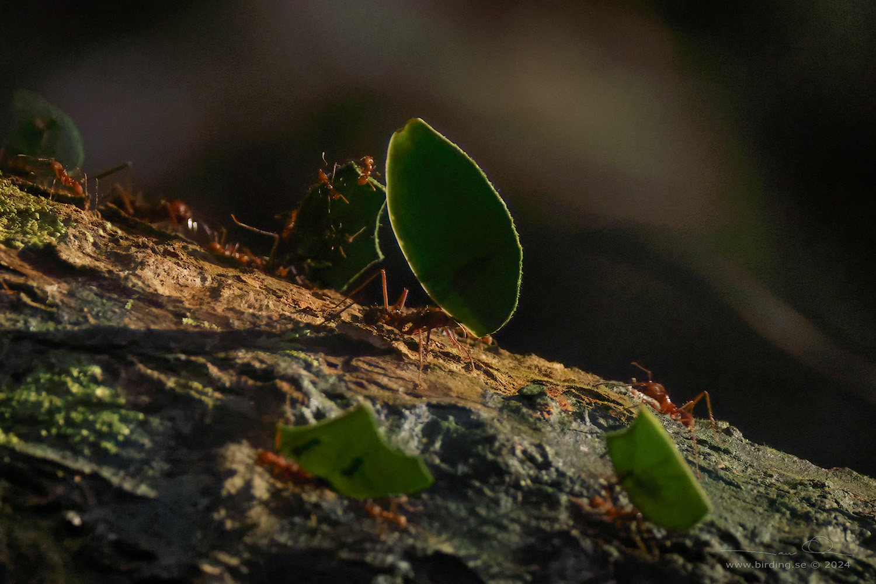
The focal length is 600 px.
### Depth of the red ant at (670, 408) from the viewer, in m? Number only.
0.054

### Which one is deeper in the image, the spot at (72, 463) or the spot at (190, 159)?
spot at (190, 159)

### Which one is closer to the lens, the spot at (428, 4) or the spot at (421, 258), in this image?
spot at (421, 258)

### Are the camera and the leaf-cutter ant at (414, 322) separated by more than 0.036 meters? (yes/no)
Yes

### Give me the direct distance from the red ant at (670, 408) to the leaf-cutter ant at (414, 322). (in m) Number only.
0.025

